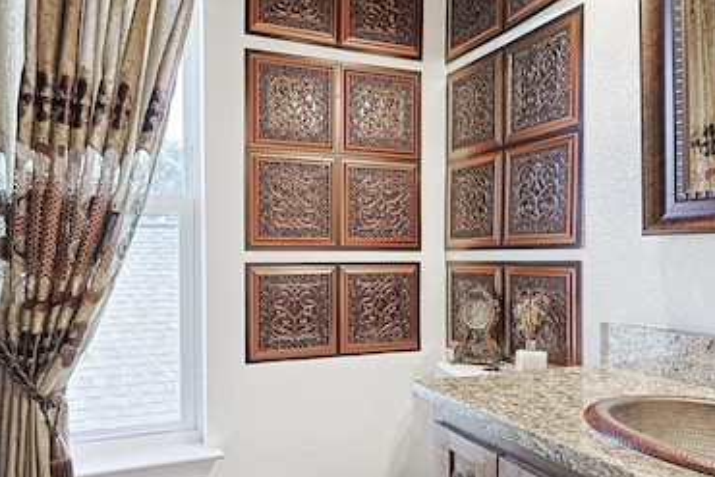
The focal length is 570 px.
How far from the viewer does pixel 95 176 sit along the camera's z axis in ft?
4.79

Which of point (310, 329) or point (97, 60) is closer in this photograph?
point (97, 60)

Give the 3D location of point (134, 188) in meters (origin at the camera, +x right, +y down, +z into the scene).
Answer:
(-0.61, -0.14, 1.52)

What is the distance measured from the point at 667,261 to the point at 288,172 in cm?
112

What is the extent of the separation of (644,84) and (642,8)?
0.18m

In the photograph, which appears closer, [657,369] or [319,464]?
[657,369]

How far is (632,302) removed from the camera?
1374 millimetres

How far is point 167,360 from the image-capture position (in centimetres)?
177

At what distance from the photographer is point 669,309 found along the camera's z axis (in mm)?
1290

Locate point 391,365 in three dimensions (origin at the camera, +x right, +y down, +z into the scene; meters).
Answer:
(0.12, 0.46, 2.00)

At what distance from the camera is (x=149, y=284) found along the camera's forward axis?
1749 mm

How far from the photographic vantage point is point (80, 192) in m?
1.43

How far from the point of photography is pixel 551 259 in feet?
5.26

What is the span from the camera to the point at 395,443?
2009mm

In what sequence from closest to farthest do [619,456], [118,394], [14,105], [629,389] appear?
[619,456] < [629,389] < [14,105] < [118,394]

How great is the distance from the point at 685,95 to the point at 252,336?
4.35 ft

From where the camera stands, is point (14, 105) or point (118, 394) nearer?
point (14, 105)

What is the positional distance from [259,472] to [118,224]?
911 millimetres

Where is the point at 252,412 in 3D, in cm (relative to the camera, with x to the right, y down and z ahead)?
(-34, 56, 179)

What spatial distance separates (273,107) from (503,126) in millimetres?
733

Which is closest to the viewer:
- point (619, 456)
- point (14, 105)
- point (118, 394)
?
point (619, 456)

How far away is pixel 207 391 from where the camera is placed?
174 centimetres

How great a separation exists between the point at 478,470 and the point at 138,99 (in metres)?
1.25
